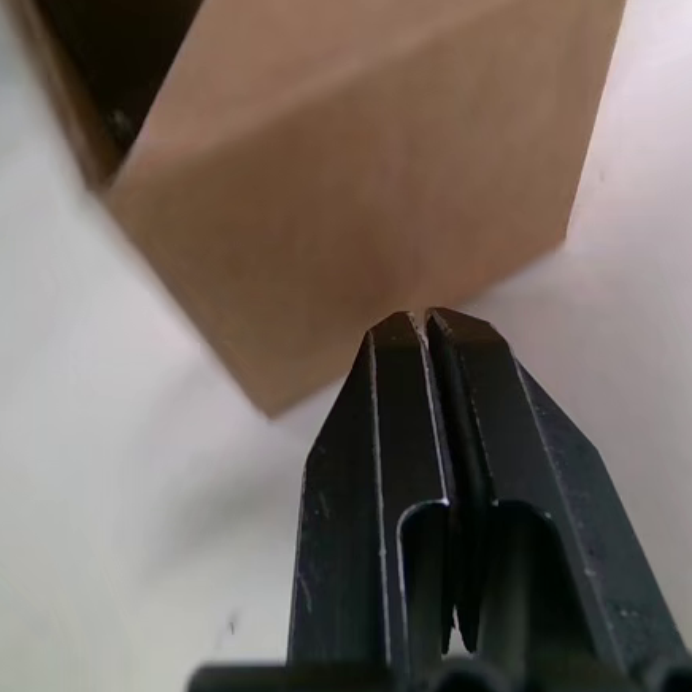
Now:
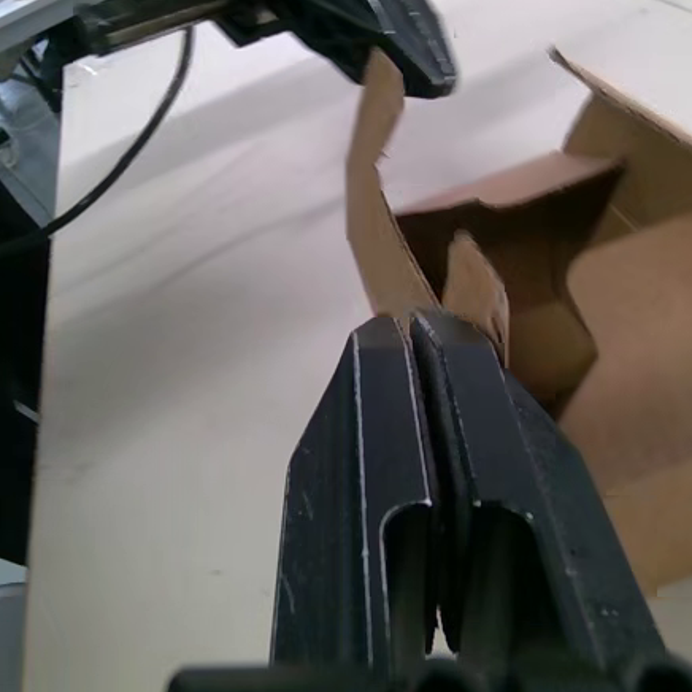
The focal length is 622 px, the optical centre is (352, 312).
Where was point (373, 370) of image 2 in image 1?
on the gripper
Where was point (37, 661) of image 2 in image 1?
out of view
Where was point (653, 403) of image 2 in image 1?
moved
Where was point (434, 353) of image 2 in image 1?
on the gripper
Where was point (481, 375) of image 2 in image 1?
on the gripper
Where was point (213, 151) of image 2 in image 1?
out of view
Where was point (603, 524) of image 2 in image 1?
on the gripper
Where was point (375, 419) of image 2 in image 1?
on the gripper
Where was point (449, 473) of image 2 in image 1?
on the gripper
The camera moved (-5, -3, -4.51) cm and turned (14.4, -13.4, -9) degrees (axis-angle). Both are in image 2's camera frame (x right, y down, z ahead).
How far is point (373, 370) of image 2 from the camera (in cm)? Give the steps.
Same point in image 1: it moves with the camera, so can't triangulate
Depth by eye ≈ 7.2 cm
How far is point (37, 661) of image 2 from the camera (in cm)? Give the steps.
Same point in image 1: out of view, so can't triangulate
Depth by eye ≈ 19.9 cm
